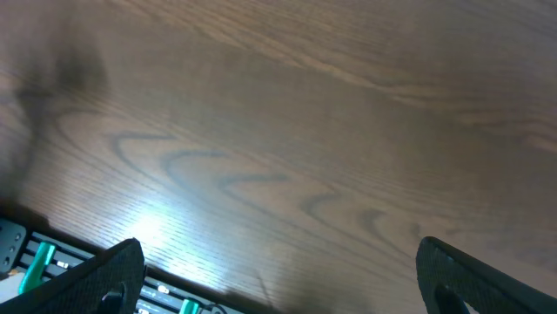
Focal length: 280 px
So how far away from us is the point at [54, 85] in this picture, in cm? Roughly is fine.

47 centimeters

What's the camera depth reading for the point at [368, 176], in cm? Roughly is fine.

45 centimeters

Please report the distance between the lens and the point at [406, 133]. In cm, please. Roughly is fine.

46 centimeters

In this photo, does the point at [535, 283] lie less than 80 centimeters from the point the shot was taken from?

yes

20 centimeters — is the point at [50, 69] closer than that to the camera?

no

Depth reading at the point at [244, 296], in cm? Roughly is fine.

43 centimeters

